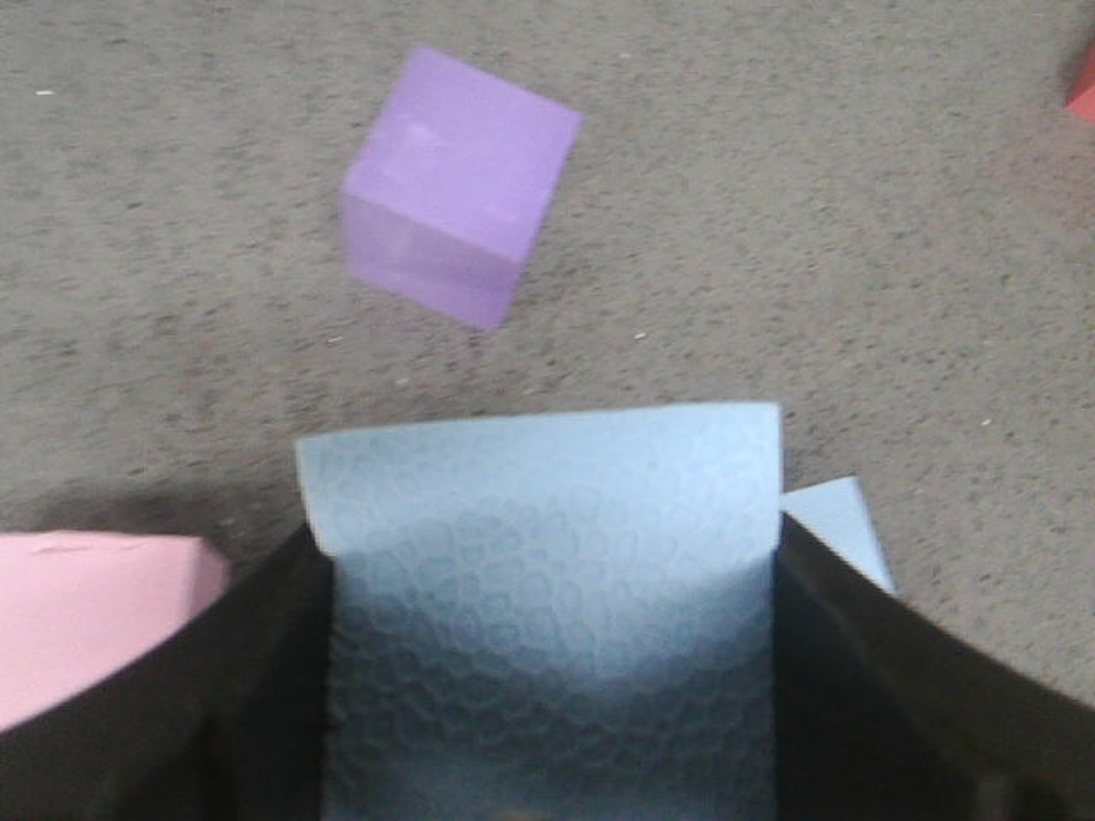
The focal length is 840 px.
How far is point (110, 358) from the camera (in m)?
0.281
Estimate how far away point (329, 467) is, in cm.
10.1
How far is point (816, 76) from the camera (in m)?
0.387
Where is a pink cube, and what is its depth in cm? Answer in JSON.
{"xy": [89, 599], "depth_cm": 20.2}
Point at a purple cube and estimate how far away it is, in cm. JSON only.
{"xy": [450, 180], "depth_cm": 26.0}
